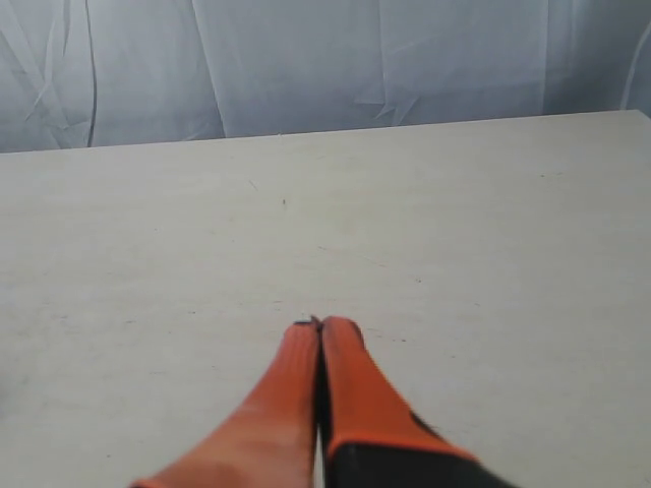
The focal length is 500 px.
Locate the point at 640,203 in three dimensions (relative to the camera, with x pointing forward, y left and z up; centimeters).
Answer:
(46.2, -28.9, 1.7)

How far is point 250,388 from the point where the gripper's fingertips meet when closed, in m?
0.231

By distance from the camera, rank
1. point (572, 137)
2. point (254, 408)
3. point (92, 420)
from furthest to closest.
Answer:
1. point (572, 137)
2. point (92, 420)
3. point (254, 408)

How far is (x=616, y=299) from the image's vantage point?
36.7cm

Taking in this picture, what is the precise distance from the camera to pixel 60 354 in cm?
37.6

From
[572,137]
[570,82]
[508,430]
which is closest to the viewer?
[508,430]

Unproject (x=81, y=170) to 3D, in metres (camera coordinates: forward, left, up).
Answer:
(0.642, 0.308, 0.066)

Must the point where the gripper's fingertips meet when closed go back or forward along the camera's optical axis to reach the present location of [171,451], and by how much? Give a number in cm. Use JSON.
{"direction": "forward", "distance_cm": 18.1}

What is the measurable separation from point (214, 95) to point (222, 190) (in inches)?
9.40

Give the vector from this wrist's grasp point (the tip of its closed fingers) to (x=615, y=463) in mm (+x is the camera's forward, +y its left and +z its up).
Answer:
(150, -156, -97)

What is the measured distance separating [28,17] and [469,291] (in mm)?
699

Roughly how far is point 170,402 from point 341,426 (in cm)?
28.9

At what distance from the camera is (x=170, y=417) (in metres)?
0.320

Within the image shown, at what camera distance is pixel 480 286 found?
1.288ft

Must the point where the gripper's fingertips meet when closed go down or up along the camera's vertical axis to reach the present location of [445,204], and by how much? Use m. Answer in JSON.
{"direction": "up", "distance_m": 0.049}

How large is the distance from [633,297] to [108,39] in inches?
27.63

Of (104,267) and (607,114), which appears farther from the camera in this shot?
(607,114)

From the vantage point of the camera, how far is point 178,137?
0.785 meters

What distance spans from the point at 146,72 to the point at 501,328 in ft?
2.005

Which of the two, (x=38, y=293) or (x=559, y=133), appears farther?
(x=559, y=133)

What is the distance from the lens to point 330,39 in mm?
685

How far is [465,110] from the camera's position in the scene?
726mm

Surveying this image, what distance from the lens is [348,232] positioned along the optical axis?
472 millimetres

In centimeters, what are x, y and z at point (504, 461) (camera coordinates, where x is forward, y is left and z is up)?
(27.7, -9.8, -13.1)

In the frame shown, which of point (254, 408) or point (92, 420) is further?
point (92, 420)

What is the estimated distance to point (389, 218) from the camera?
1.590ft

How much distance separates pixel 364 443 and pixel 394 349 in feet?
0.947
